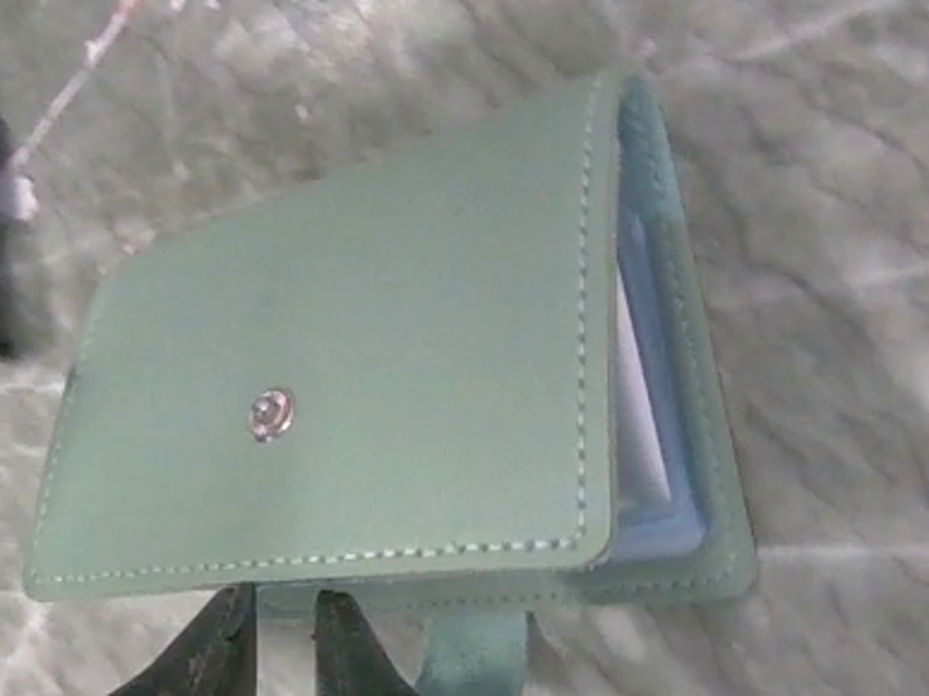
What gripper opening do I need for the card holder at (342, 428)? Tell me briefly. About 7.5 centimetres, judging by the image.
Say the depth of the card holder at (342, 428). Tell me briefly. That's 14.7 centimetres.
